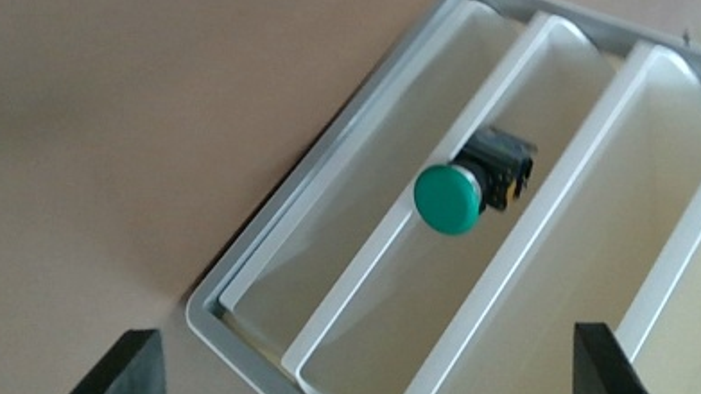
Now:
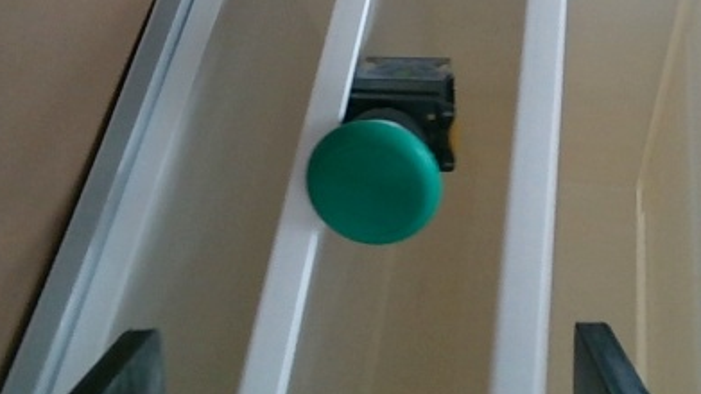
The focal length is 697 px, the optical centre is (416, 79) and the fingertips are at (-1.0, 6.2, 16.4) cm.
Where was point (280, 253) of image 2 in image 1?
[388, 217]
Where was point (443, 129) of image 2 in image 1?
[505, 187]
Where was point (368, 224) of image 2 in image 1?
[437, 220]
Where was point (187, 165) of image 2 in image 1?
[373, 148]
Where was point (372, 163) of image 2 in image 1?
[447, 188]
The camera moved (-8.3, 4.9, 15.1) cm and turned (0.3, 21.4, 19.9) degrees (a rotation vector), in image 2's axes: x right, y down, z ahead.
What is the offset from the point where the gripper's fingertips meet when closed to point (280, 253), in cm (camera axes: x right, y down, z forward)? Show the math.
Same point in image 1: (388, 217)
Lens distortion: small
With the camera's turn undone = (388, 217) rotated by (-0.3, -21.4, -19.9) degrees = (172, 280)
Parallax in x = 172 - 280 = -108 px
Pixels from centre = 172 - 416 = -244 px
Depth = (focal length * move right - pixels from centre * move ahead) / parallax = (697 * (-8.3) - (-244) * 15.1) / (-108) = (-5785.1 - (-3684.4)) / (-108) = -2100.7 / (-108) = 19.5 cm
Right of the camera = (x - centre x) * depth / focal length = (280 - 416) * 19.5 / 697 = -3.8 cm
Down from the camera = (y - centre y) * depth / focal length = (253 - 79) * 19.5 / 697 = 4.9 cm
From the fingertips = (right, down, depth) - fingertips = (-3.8, 4.9, 19.5) - (-1.0, 6.2, 16.4) = (-2.8, -1.3, 3.1) cm
Is that point where the fingertips would close? no
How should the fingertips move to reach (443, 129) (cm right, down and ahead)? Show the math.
Same point in image 1: (505, 187)
Lens distortion: small
With the camera's turn undone = (505, 187) rotated by (-0.3, -21.4, -19.9) degrees = (279, 200)
Parallax in x = 279 - 443 = -164 px
Pixels from centre = 279 - 416 = -137 px
Depth = (focal length * move right - pixels from centre * move ahead) / parallax = (697 * (-8.3) - (-137) * 15.1) / (-164) = (-5785.1 - (-2068.7)) / (-164) = -3716.4 / (-164) = 22.7 cm
Right of the camera = (x - centre x) * depth / focal length = (443 - 416) * 22.7 / 697 = 0.9 cm
Down from the camera = (y - centre y) * depth / focal length = (129 - 79) * 22.7 / 697 = 1.6 cm
From the fingertips = (right, down, depth) - fingertips = (0.9, 1.6, 22.7) - (-1.0, 6.2, 16.4) = (1.9, -4.6, 6.3) cm
Is that point where the fingertips would close? no
